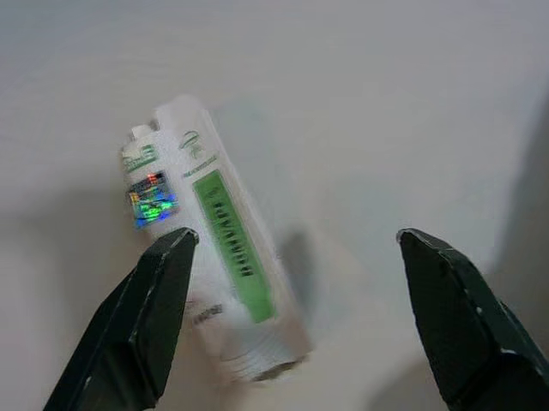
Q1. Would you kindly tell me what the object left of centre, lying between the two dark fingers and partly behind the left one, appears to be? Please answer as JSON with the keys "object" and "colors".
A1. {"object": "packet or small box", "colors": ["white", "green"]}

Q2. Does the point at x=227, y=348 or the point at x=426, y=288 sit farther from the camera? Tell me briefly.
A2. Looks like the point at x=227, y=348.

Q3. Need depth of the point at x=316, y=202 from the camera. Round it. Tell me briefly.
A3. It's about 7 inches away.

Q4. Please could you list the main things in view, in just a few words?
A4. Printed packet or box, two gripper fingers, pale surface

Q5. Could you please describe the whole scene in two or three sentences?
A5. A white packet or box with a green printed band and a shiny holographic sticker lies at an angle on a plain, pale surface. Two dark gripper fingers reach in from the bottom left and bottom right, with the left one overlapping the edge of the packet.

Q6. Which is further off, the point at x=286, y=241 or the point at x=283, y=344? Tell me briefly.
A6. Farther: the point at x=286, y=241

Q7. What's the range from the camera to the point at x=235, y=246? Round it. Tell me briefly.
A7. Depth: 6 inches.

